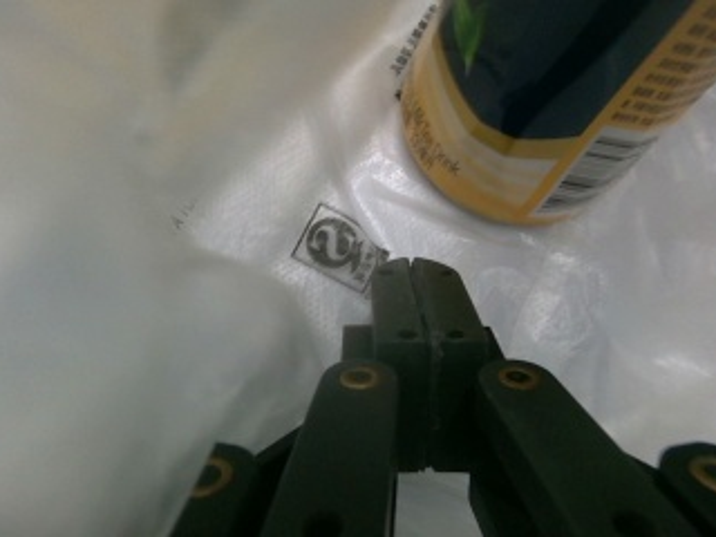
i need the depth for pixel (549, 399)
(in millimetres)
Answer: Estimated at 65 millimetres.
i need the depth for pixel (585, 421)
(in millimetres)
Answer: Estimated at 60 millimetres.
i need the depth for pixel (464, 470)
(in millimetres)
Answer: Estimated at 80 millimetres.
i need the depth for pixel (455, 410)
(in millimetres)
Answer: Estimated at 79 millimetres.
